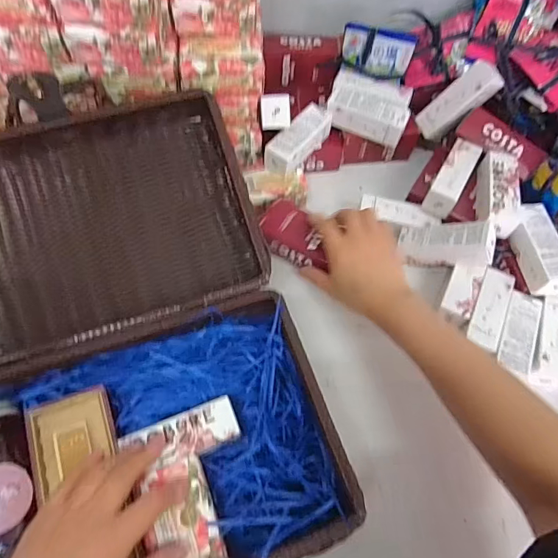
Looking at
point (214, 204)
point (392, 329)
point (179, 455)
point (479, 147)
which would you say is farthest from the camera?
point (479, 147)

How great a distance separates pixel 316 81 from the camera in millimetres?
621

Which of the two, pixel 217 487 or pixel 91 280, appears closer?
pixel 217 487

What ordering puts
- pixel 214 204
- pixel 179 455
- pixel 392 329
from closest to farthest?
1. pixel 179 455
2. pixel 392 329
3. pixel 214 204

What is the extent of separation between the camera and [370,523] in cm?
39.8

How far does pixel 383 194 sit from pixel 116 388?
0.407 meters

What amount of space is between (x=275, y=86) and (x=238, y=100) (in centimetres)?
15.8

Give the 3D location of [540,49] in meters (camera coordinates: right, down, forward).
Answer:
(0.312, -0.275, 0.508)

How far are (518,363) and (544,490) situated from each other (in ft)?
0.501

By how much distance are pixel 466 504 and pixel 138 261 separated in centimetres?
40.1

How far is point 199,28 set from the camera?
47.1 centimetres

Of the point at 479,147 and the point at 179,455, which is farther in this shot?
the point at 479,147

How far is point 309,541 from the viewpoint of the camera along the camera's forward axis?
30.8cm

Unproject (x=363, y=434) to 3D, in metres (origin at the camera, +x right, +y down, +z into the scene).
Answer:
(0.087, 0.158, 0.433)

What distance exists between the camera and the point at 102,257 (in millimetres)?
441

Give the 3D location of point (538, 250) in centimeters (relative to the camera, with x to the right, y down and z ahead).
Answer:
(28.0, -3.1, 45.7)

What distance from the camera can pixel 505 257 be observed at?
19.77 inches

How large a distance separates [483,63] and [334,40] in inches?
7.94

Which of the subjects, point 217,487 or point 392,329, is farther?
point 392,329

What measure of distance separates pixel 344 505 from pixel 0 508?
26.3 centimetres

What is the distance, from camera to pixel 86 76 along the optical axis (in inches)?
18.05

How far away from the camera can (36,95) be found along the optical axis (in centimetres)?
37.6

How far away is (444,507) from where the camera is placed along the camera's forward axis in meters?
0.399
